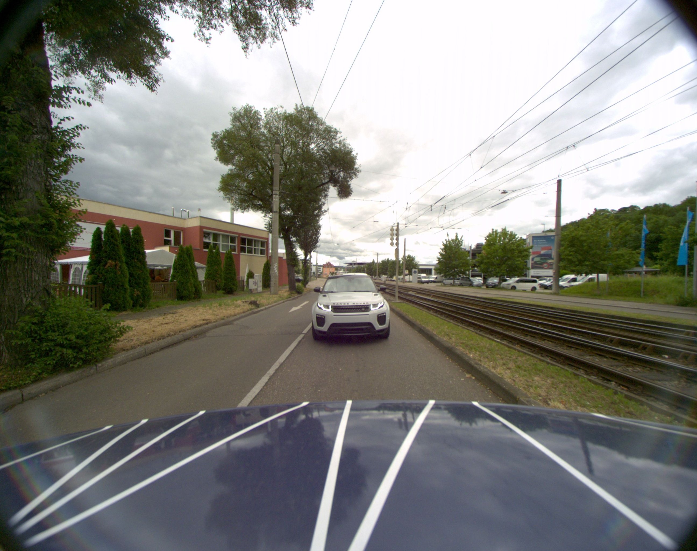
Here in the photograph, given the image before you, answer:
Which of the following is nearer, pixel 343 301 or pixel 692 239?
pixel 343 301

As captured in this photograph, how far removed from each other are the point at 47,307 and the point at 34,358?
0.82m

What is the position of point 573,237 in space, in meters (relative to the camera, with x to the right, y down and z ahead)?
(20.00, -3.67, 21.90)

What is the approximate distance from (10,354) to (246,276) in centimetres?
2132

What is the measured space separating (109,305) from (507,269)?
127 feet

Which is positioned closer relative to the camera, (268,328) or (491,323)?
(268,328)

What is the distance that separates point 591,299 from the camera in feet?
66.3

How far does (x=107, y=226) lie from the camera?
928cm

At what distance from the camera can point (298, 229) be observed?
20373mm

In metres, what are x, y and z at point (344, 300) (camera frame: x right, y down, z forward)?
(-0.14, 0.55, 5.99)

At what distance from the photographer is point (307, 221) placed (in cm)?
2082

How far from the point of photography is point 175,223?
23527mm

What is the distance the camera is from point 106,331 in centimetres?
445

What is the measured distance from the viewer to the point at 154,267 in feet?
49.9

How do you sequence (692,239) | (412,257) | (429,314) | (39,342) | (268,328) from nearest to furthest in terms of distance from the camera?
(39,342)
(268,328)
(429,314)
(692,239)
(412,257)

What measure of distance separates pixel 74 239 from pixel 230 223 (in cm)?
2369

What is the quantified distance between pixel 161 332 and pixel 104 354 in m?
2.50

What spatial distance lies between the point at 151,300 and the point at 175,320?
4.08 meters

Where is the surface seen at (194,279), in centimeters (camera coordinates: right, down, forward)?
(-899, 8, 1417)

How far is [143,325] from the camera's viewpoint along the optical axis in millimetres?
7333

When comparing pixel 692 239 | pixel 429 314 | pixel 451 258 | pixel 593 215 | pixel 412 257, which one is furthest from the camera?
pixel 412 257

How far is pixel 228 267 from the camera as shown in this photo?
18.3m
